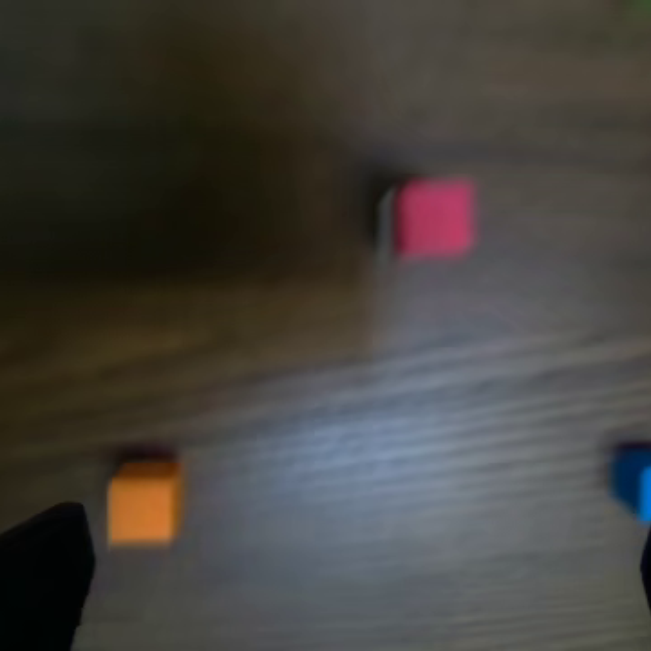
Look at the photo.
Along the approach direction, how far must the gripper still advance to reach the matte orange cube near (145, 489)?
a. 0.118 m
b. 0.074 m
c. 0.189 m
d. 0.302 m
a.
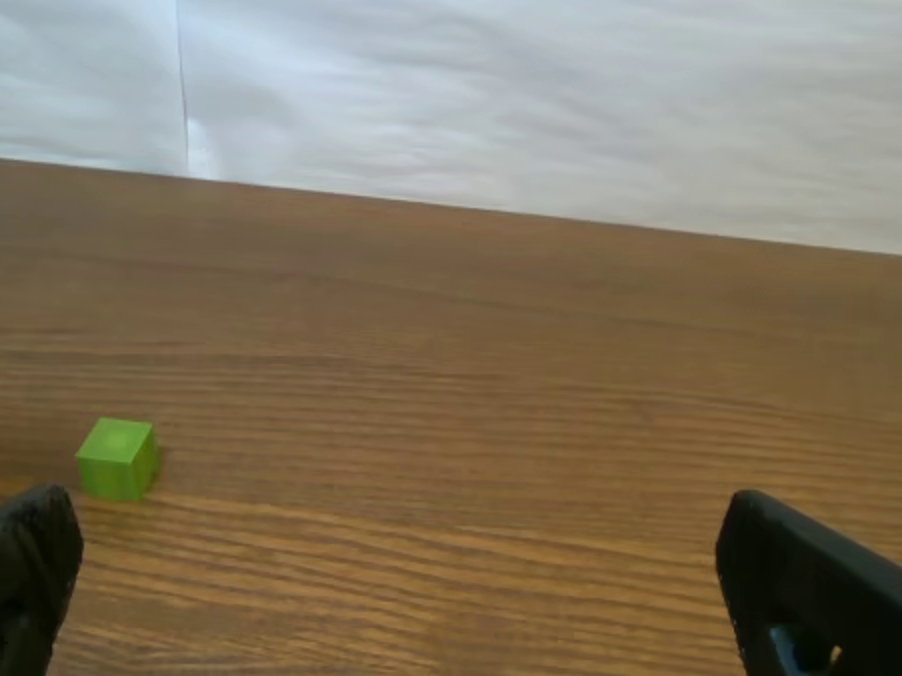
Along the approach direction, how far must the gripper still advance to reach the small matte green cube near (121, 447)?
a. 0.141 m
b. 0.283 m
a.
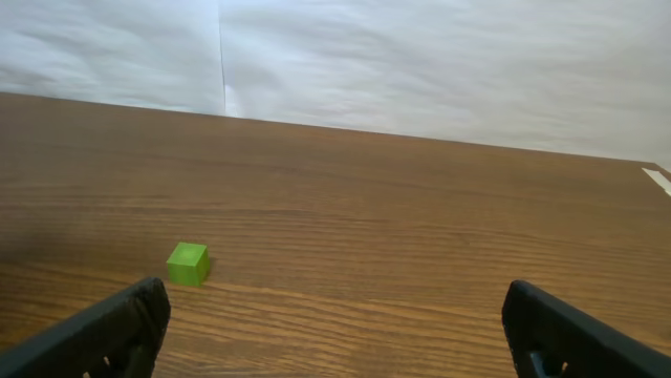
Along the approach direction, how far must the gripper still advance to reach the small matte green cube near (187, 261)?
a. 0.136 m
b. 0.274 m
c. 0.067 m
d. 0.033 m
a.
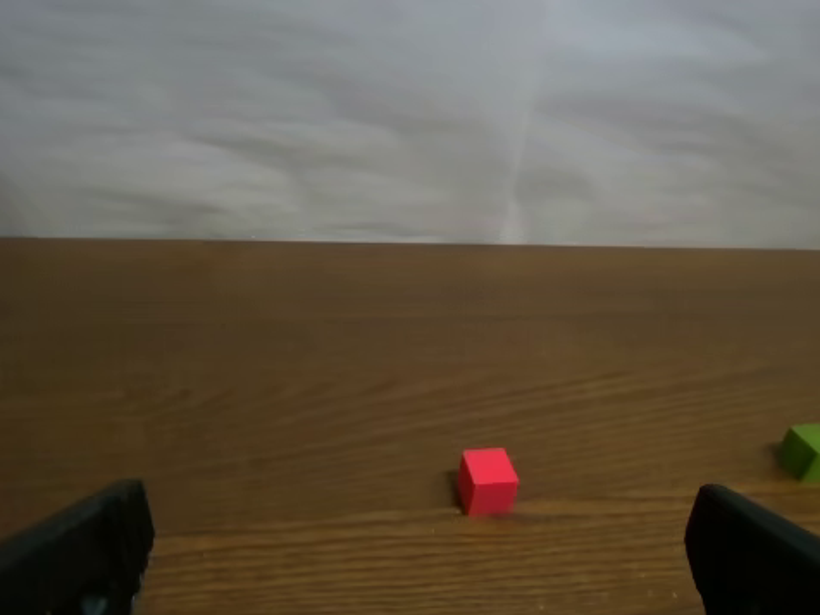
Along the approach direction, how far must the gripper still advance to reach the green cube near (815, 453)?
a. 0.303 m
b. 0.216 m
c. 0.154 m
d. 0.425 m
b.
